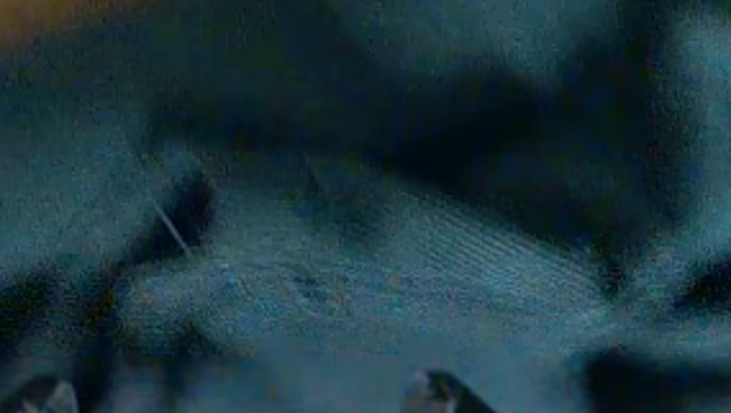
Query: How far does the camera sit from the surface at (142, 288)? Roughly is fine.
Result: about 0.13 metres
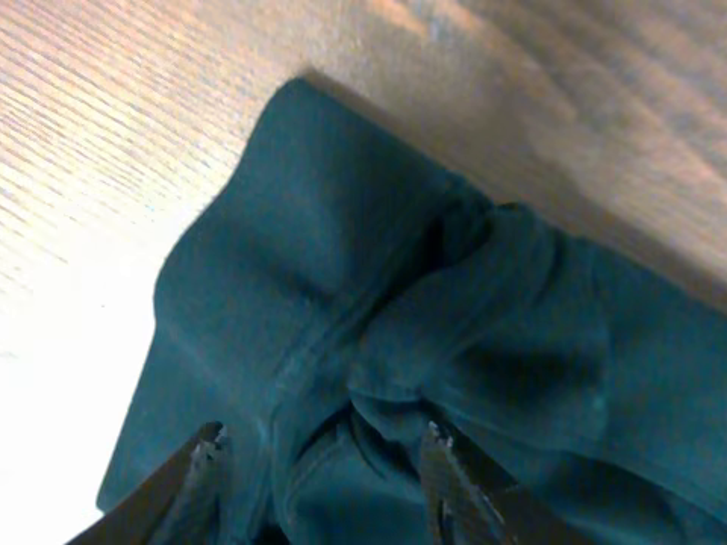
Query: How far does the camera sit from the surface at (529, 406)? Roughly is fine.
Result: about 0.19 metres
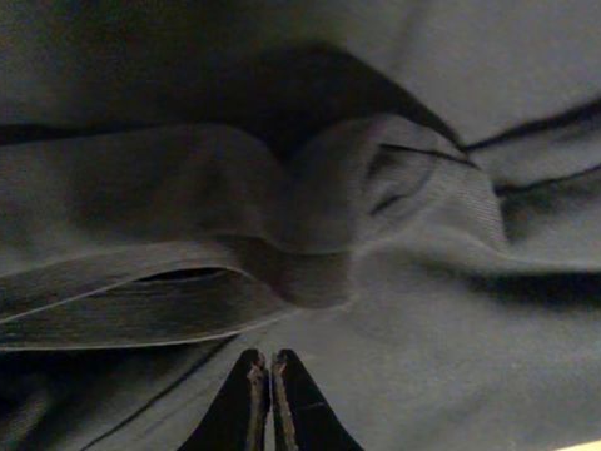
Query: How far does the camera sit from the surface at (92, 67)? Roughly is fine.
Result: about 0.11 metres
